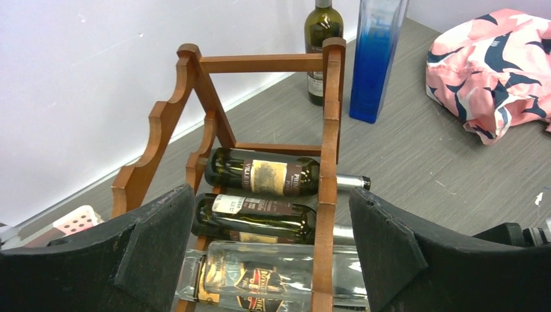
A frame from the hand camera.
Question: The blue bottle @ (375, 52) doesn't move. Which way, right or left, does the green wine bottle @ (234, 218) need to travel in the image to reach it?
Answer: right

Question: In the wrist camera image, does the wine rack @ (195, 65) need to be moved right or left to be at the blue bottle @ (375, 52)?
Answer: right

Question: gripper goes 29 in forward, fingertips past the blue bottle @ (375, 52)?
Answer: yes

